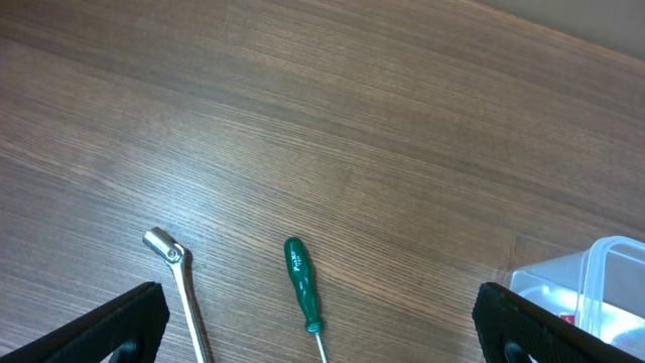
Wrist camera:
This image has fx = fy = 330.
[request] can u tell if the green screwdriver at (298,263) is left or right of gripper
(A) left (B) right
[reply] A
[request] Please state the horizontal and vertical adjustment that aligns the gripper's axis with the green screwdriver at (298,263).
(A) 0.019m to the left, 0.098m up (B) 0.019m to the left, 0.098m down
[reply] B
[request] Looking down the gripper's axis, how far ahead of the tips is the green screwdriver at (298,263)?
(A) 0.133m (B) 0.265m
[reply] A
